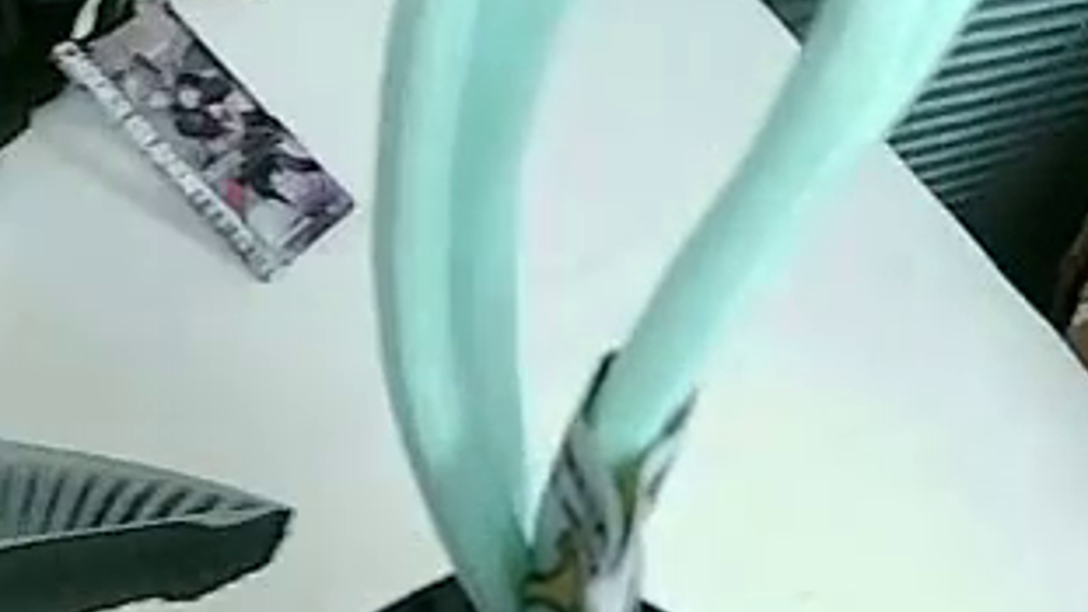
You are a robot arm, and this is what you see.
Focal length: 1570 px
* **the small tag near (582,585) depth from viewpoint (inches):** 5
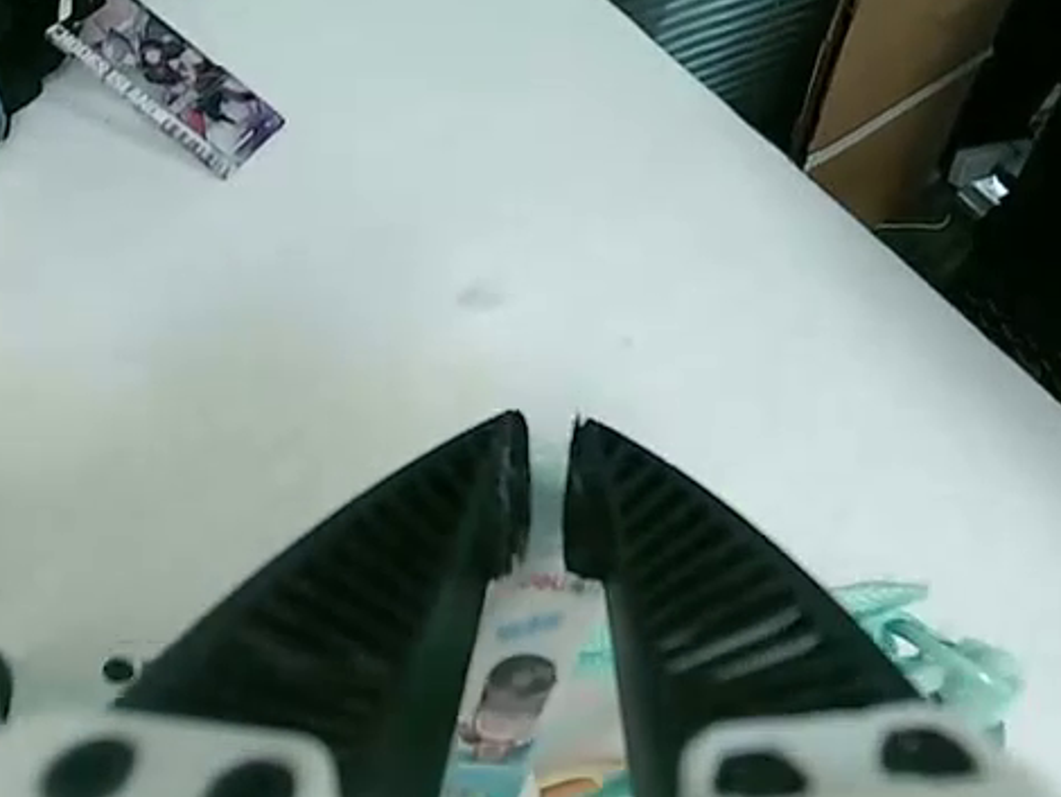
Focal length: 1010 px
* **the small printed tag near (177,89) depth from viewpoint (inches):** 18
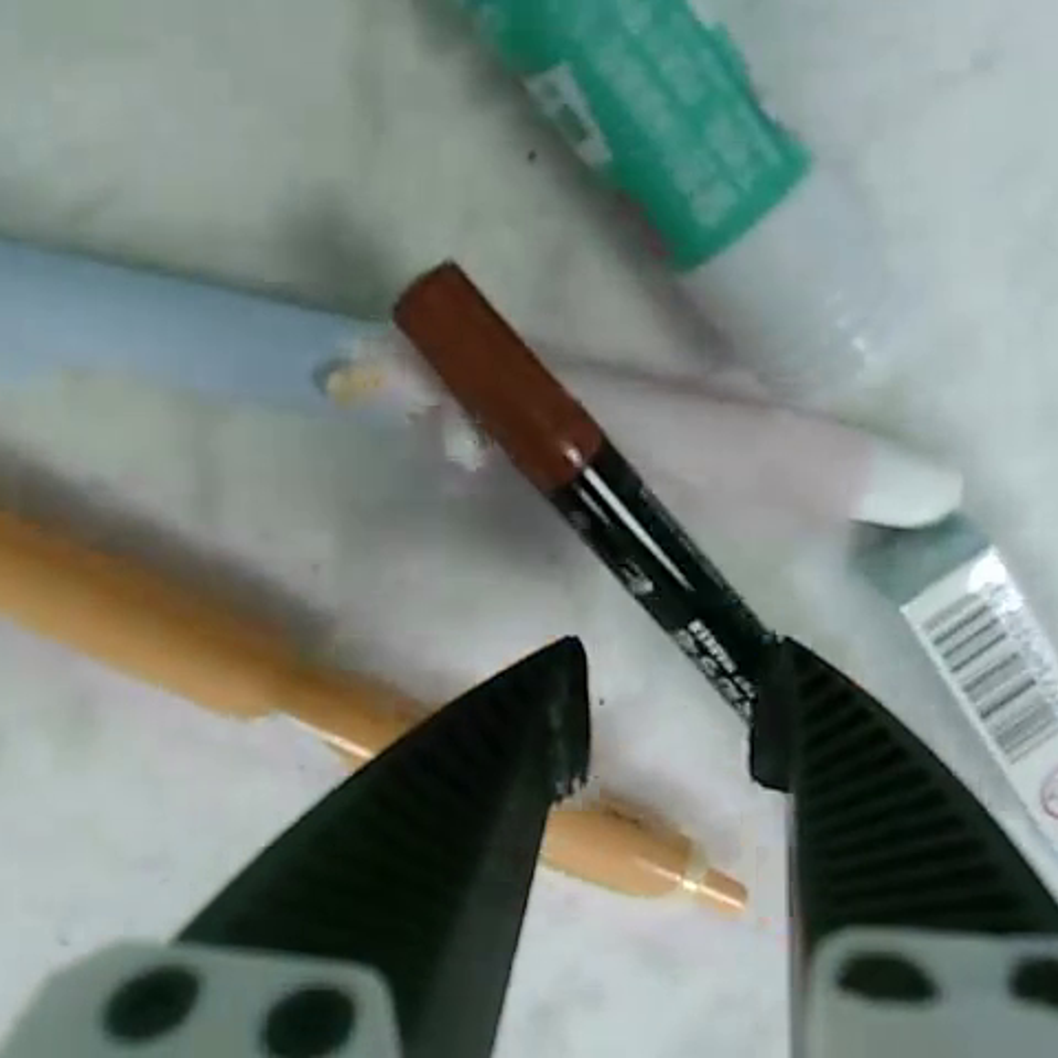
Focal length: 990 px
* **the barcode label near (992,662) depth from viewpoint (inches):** 6
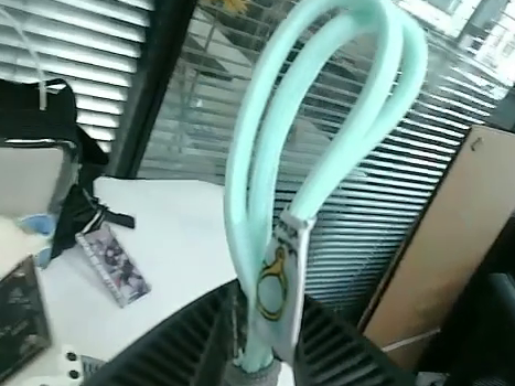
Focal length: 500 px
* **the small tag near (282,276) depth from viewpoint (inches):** 5
